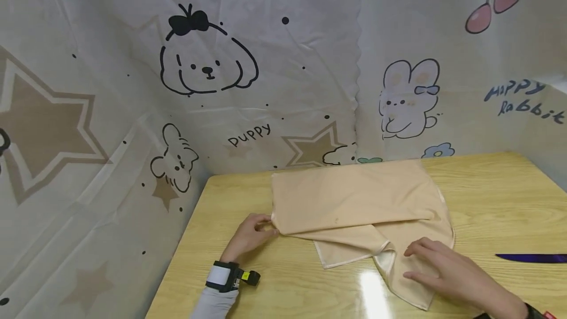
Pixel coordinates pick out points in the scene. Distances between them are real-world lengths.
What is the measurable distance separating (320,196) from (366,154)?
8.62 inches

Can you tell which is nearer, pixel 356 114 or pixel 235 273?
pixel 235 273

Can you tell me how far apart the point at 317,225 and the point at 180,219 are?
1.335ft

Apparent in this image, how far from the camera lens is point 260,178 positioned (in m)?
0.76

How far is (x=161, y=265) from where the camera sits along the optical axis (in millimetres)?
552

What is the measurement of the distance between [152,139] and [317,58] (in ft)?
1.62

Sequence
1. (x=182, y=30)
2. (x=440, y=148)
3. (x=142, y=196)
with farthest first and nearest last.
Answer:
(x=440, y=148) → (x=142, y=196) → (x=182, y=30)

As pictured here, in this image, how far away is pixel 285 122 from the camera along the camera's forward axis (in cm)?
61.7

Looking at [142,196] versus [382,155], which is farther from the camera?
[382,155]

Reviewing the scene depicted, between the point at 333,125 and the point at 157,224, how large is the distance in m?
0.55

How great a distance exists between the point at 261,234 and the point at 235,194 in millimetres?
231

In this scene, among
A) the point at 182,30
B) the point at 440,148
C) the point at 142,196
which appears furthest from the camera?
the point at 440,148

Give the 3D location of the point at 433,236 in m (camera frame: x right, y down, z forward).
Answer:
(0.335, 0.198, 0.509)

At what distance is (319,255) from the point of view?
1.729ft

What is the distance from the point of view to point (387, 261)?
1.593 ft

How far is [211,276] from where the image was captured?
44.0 centimetres

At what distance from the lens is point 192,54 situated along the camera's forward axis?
18.88 inches

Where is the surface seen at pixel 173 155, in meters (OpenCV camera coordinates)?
(-0.359, -0.014, 0.686)

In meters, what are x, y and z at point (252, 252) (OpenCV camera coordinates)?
(-0.094, 0.265, 0.566)

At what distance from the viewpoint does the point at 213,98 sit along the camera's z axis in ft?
1.85

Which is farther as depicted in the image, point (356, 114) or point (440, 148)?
point (440, 148)

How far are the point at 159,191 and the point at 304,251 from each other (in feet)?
1.36

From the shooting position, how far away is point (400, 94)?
562 mm
